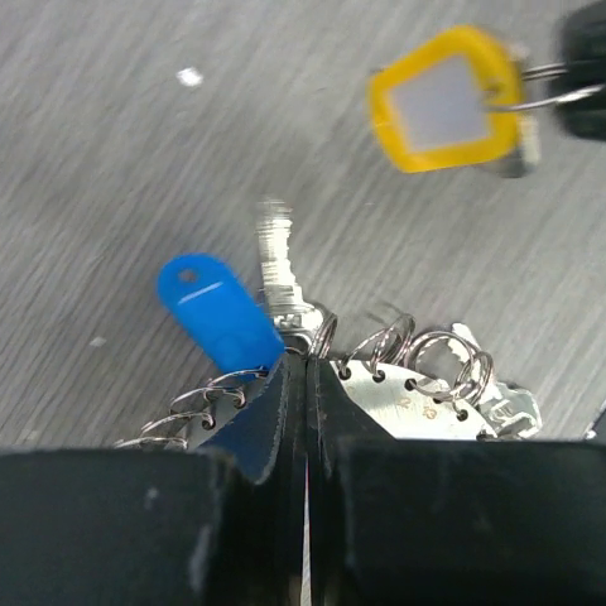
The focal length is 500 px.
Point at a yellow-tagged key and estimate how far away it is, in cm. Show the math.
Pixel: (433, 120)
Endpoints: (437, 36), (456, 165)
Size in pixels = √((456 - 437)² + (165 - 36)²) = 130 px
Actual size ≈ 2.2 cm
Distance = focal length · actual size / size in pixels = 500 · 2.2 / 130 = 8.5 cm
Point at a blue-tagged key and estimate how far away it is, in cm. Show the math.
Pixel: (201, 291)
Endpoints: (193, 337), (246, 293)
Size in pixels = √((246 - 193)² + (337 - 293)²) = 69 px
Actual size ≈ 1.9 cm
Distance = focal length · actual size / size in pixels = 500 · 1.9 / 69 = 13.8 cm
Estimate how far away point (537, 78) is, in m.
0.069
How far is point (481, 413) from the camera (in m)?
0.173
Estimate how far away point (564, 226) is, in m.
0.173
